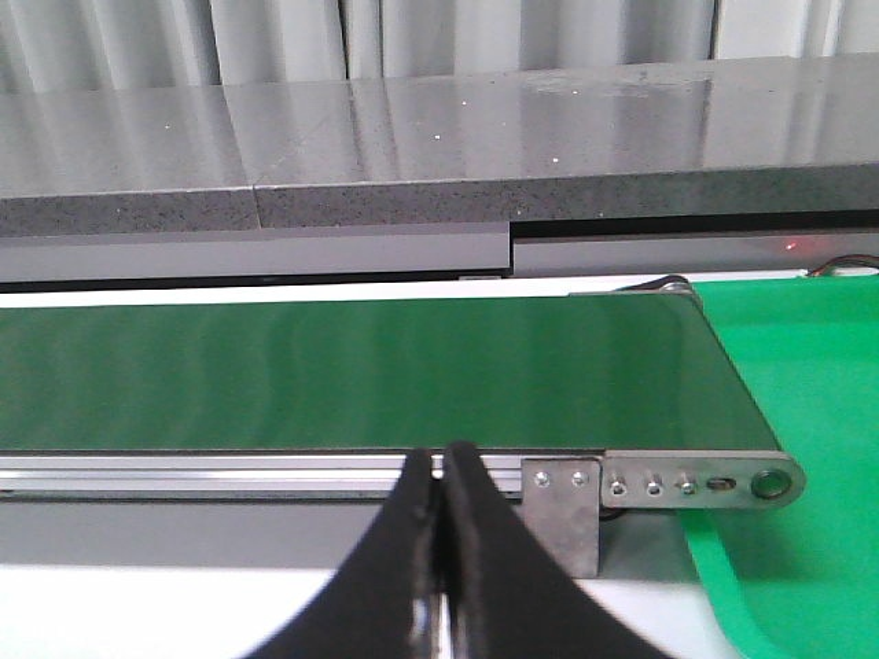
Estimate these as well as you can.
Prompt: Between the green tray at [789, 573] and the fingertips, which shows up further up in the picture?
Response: The fingertips.

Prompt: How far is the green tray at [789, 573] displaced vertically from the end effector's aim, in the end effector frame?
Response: Down by 147 millimeters.

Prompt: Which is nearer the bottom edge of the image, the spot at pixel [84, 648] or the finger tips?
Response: The spot at pixel [84, 648].

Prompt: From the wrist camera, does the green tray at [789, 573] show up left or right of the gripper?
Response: Right.

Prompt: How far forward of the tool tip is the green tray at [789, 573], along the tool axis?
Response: 151 millimeters.

